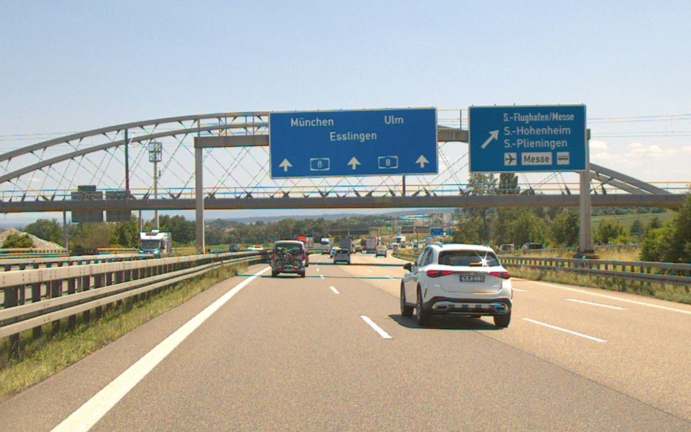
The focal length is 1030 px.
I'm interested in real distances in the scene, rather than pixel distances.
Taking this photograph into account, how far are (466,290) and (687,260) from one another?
82.7 ft

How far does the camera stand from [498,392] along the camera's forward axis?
11.6 meters

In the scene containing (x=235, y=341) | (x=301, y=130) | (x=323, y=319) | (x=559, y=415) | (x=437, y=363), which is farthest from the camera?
(x=301, y=130)

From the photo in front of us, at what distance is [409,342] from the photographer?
17707mm

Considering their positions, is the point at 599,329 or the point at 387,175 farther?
the point at 387,175

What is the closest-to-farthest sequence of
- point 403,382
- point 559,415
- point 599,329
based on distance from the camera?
point 559,415 → point 403,382 → point 599,329

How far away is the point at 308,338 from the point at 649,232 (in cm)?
3564

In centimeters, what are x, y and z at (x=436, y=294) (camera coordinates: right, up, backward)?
(173, -142, -1959)

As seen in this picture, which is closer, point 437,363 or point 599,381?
point 599,381

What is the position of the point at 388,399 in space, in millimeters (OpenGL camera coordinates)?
(447, -1819, -10716)

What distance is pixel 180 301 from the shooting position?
2901 centimetres

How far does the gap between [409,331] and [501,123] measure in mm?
38544

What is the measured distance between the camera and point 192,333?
18.8 metres

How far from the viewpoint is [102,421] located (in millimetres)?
9177

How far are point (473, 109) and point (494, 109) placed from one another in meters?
1.12

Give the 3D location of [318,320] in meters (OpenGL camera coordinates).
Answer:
(-0.60, -2.19, -22.51)

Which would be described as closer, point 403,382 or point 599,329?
point 403,382

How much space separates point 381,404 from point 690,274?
28.8 metres

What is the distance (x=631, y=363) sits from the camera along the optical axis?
1497 centimetres

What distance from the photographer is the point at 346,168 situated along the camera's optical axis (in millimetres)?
56970

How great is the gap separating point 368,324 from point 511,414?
11695 millimetres

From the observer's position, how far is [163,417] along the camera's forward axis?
374 inches

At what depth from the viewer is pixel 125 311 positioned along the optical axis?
2240 cm
